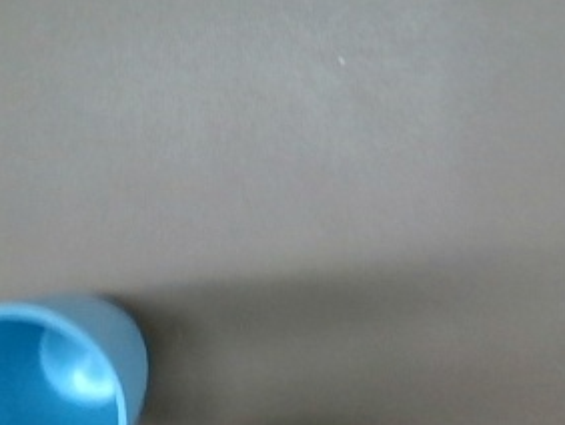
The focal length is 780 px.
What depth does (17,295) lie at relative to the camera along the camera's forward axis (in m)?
0.375

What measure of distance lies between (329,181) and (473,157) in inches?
2.68

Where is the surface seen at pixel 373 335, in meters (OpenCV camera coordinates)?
(0.045, 0.060, 0.375)

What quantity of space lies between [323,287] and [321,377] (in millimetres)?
45

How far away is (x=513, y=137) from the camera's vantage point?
0.367 meters

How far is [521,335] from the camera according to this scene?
1.229 ft

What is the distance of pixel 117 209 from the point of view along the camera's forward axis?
37.1 centimetres

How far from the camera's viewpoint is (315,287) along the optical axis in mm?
373

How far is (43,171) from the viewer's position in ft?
1.214

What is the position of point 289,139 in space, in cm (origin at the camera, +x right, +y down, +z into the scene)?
(0.3, -3.3, 36.8)

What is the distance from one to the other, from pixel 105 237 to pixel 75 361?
0.206 ft

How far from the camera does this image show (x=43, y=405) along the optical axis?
0.358 metres

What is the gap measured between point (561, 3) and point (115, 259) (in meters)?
0.236

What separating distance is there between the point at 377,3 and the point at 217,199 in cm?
11.4

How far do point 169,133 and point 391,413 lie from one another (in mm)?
173

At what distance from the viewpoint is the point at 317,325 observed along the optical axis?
0.375m

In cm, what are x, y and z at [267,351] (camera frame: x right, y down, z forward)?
(-0.7, 6.9, 37.6)

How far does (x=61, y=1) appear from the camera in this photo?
364 mm
